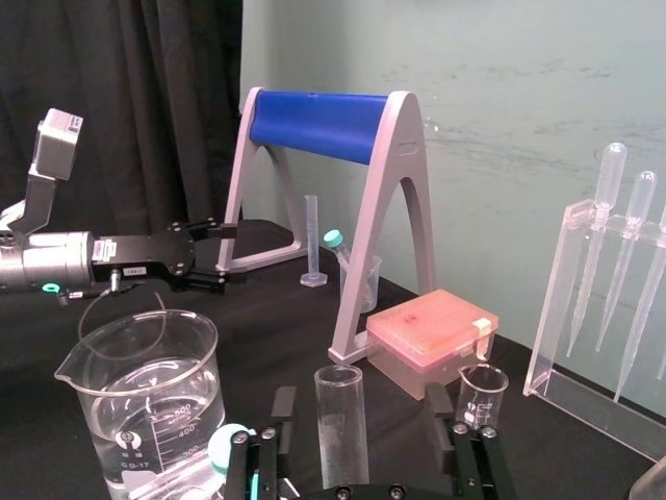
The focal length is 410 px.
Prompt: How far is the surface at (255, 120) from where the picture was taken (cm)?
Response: Looks like 59 centimetres.

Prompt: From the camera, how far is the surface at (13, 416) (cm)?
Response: Estimated at 37 centimetres.

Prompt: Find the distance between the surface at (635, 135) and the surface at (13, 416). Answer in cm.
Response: The distance is about 80 centimetres.

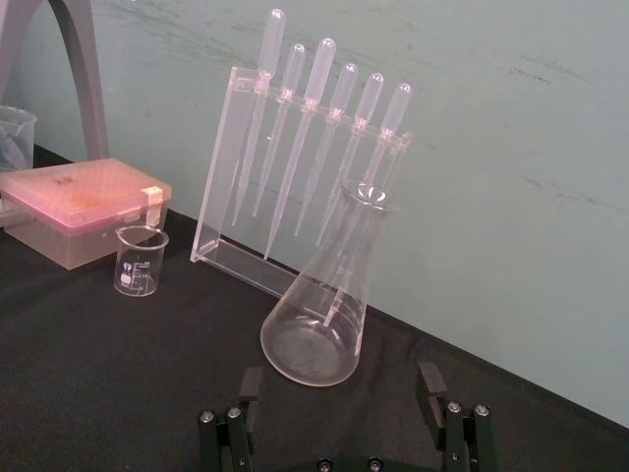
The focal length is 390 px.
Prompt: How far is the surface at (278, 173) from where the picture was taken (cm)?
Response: Looks like 68 centimetres.

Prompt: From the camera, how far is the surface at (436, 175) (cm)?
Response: Estimated at 61 centimetres.

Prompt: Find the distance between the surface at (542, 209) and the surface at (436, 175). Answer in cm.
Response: The distance is about 16 centimetres.

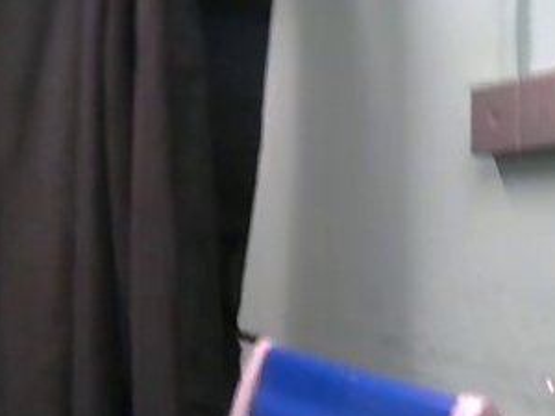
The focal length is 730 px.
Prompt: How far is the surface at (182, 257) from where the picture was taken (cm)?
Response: Looks like 106 centimetres.

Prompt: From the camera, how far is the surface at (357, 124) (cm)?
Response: Estimated at 126 centimetres.

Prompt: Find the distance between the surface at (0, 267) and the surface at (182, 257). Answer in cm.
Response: The distance is about 38 centimetres.

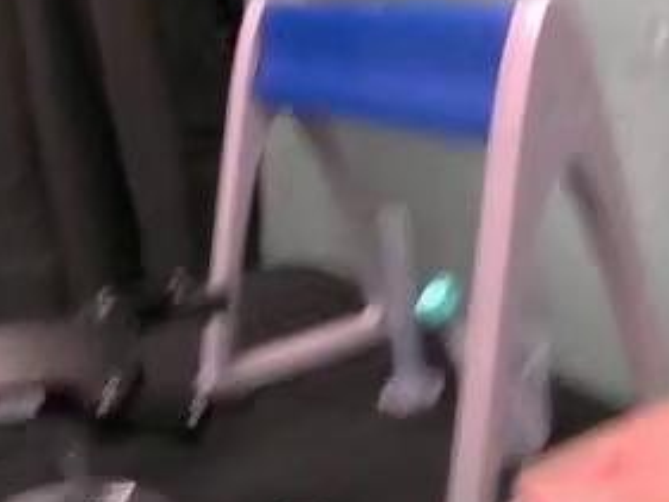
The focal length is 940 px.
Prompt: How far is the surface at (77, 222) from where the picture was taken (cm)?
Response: Looks like 115 centimetres.

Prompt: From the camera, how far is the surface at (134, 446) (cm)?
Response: Estimated at 65 centimetres.

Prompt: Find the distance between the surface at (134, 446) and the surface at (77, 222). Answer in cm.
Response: The distance is about 55 centimetres.

